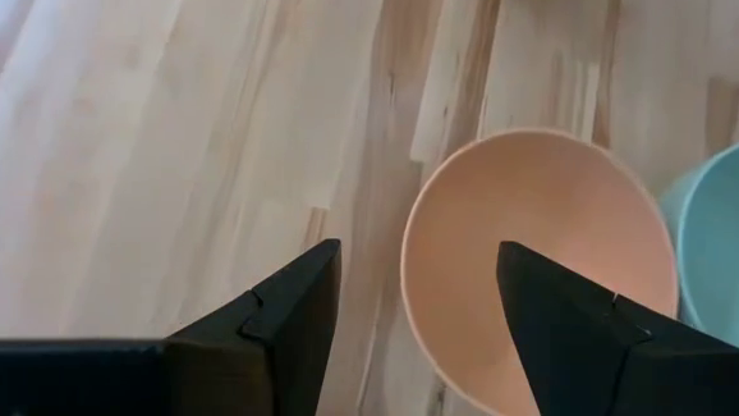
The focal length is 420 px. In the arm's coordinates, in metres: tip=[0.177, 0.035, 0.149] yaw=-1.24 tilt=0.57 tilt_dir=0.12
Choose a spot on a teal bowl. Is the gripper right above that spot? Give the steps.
Teal bowl: at (728, 205)
Where the gripper would land: (372, 269)
Error right in the picture ≈ 0.236 m
Error up in the picture ≈ 0.040 m
Picture right, in the arm's axes = (cos(yaw), sin(yaw)) = (cos(-1.24), sin(-1.24)) = (0.325, -0.946)
Picture up, in the arm's axes = (-sin(yaw), cos(yaw)) = (0.946, 0.325)
Move = error right × picture right + error up × picture up = 0.236 × (0.325, -0.946) + 0.040 × (0.946, 0.325) = (0.115, -0.210) m
Target = tip + move = (0.177, 0.035) + (0.115, -0.210) = (0.292, -0.175) m
Distance to move = √(0.115² + (-0.210)²) = 0.239 m
Lined up (within 0.02 m)? 0.239 ≥ 0.02, so no
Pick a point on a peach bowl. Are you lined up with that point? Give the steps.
Peach bowl: at (532, 187)
Where the gripper would land: (372, 269)
Error right in the picture ≈ 0.098 m
Error up in the picture ≈ 0.050 m
Picture right, in the arm's axes = (cos(yaw), sin(yaw)) = (cos(-1.24), sin(-1.24)) = (0.325, -0.946)
Picture up, in the arm's axes = (-sin(yaw), cos(yaw)) = (0.946, 0.325)
Move = error right × picture right + error up × picture up = 0.098 × (0.325, -0.946) + 0.050 × (0.946, 0.325) = (0.079, -0.076) m
Target = tip + move = (0.177, 0.035) + (0.079, -0.076) = (0.256, -0.041) m
Distance to move = √(0.079² + (-0.076)²) = 0.110 m
Lined up (within 0.02 m)? 0.110 ≥ 0.02, so no
